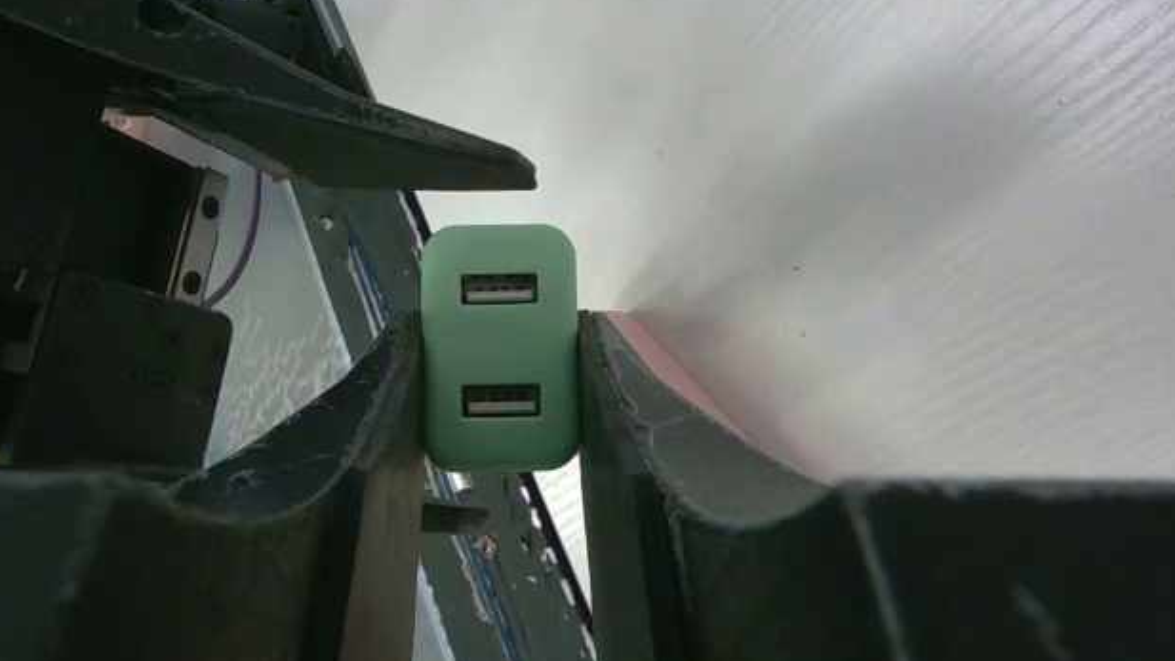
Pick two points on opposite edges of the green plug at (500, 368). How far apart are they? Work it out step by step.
True size ≈ 3.9 cm
Endpoints: (498, 225), (502, 469)
Size in the image = √((502 - 498)² + (469 - 225)²) = 244 px
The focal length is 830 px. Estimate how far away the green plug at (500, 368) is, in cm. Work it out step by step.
Distance = focal length × true size / size in the image = 830 × 3.9 / 244 = 13.3 cm
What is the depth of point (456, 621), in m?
0.42
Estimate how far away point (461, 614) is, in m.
0.42
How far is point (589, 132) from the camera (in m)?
0.34
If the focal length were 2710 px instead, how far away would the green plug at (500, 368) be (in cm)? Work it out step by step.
Distance = focal length × true size / size in the image = 2710 × 3.9 / 244 = 43.3 cm
